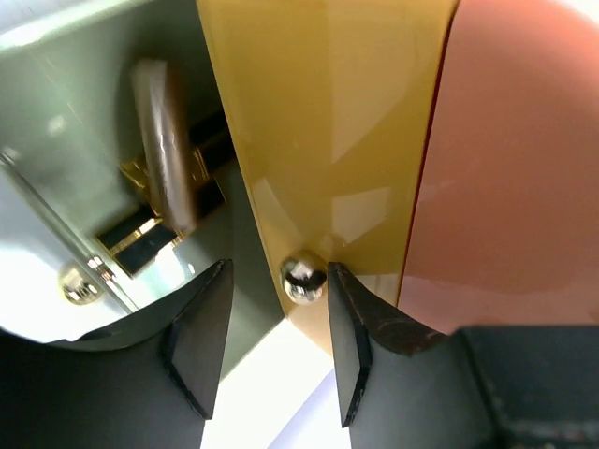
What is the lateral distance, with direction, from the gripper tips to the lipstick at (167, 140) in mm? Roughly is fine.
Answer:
left by 54 millimetres
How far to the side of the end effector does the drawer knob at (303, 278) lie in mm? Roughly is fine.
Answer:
right by 10 millimetres
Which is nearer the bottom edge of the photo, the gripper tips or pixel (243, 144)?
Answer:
the gripper tips
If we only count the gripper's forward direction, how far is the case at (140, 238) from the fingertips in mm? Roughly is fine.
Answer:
41 millimetres
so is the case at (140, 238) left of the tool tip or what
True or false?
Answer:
true
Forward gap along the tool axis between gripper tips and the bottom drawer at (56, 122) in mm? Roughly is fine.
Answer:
73 millimetres
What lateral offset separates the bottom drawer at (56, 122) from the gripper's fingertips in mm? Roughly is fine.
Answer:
left by 113 millimetres
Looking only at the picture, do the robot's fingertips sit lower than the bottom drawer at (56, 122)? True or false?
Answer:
true
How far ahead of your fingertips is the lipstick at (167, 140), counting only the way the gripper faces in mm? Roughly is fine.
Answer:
59 millimetres
